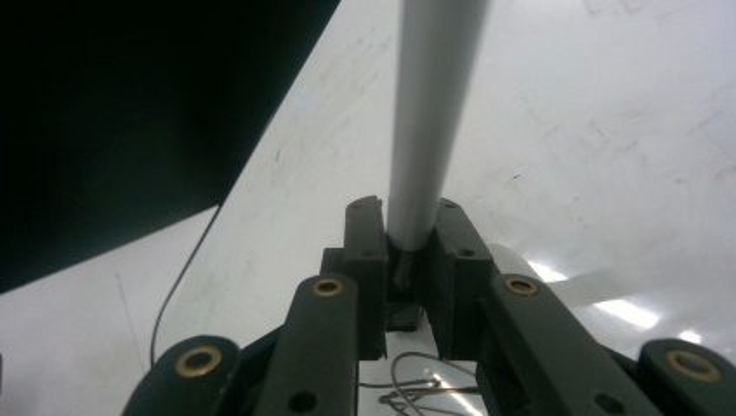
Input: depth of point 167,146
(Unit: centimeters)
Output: 33.2 centimeters
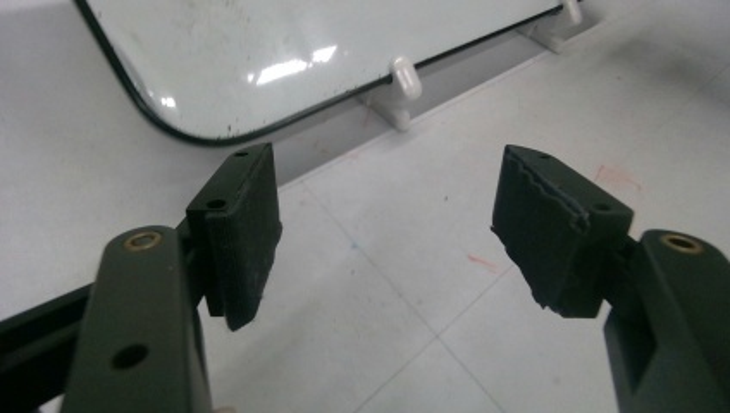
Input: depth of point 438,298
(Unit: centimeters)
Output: 15.7 centimeters
